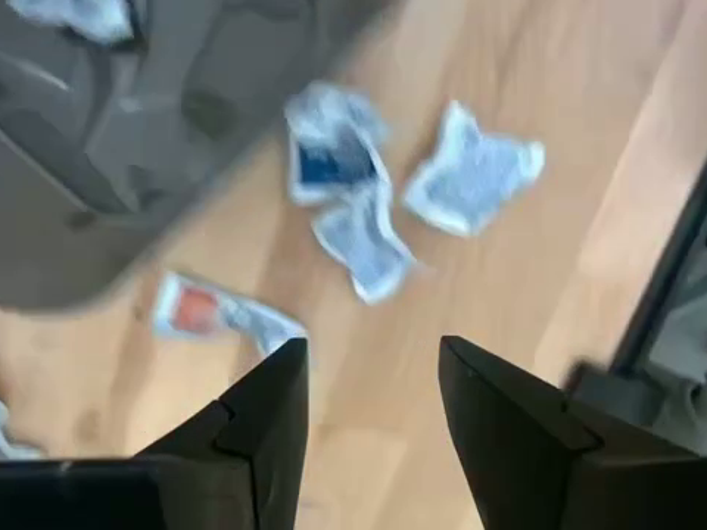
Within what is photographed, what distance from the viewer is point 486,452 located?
0.08 metres

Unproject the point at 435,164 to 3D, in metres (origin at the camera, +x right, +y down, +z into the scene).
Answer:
(0.034, -0.042, 0.201)

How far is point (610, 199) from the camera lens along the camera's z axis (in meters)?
0.23

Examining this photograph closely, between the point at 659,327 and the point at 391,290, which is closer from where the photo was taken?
the point at 391,290

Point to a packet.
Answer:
(72, 15)

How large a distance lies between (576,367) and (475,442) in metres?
0.18

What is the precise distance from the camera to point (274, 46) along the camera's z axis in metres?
0.18

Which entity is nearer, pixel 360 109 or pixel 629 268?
pixel 360 109

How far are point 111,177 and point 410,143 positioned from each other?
0.393 ft

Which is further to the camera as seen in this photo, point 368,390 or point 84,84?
point 368,390

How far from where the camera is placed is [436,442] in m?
0.24

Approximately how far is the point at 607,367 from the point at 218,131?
21.9 cm

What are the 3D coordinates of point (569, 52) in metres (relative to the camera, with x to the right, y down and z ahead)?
(0.091, -0.090, 0.206)

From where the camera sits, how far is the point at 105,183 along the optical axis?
0.18 metres

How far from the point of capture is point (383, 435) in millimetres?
230

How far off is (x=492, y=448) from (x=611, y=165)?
187 millimetres

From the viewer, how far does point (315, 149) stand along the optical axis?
191mm

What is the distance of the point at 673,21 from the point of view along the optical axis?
8.35 inches
